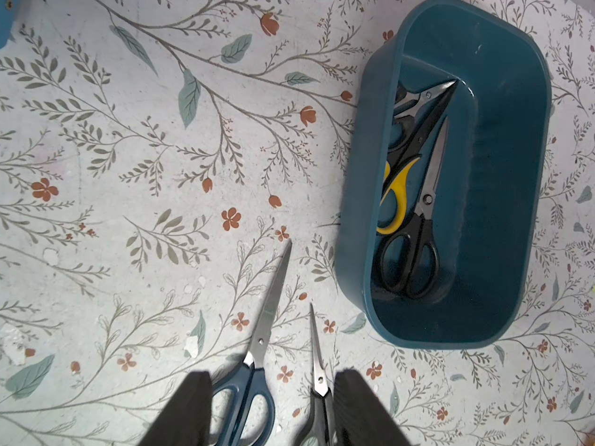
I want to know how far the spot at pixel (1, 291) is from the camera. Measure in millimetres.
Roughly 194 millimetres from the viewpoint.
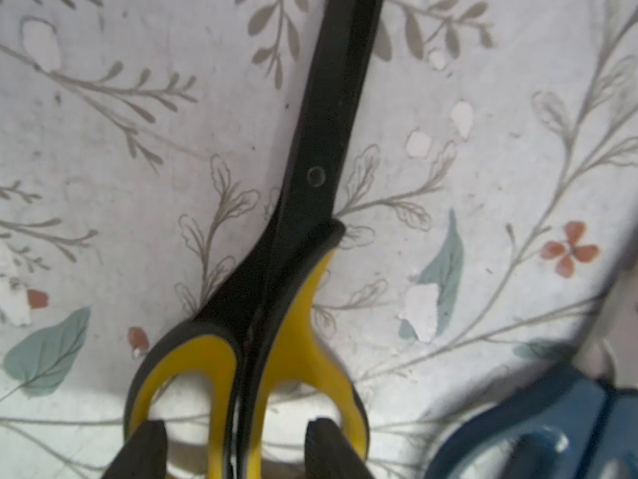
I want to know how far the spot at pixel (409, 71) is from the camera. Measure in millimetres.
Roughly 87 millimetres from the viewpoint.
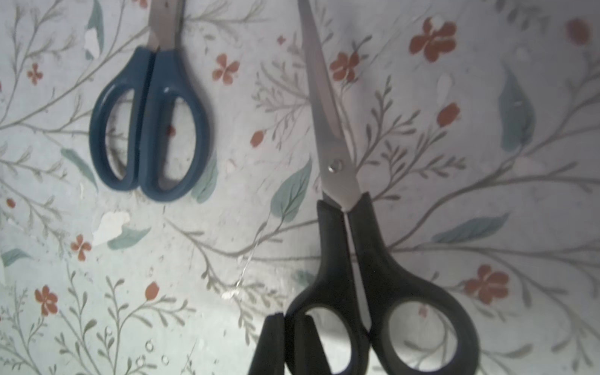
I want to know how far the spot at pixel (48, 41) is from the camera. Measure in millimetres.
Roughly 147 millimetres from the viewpoint.
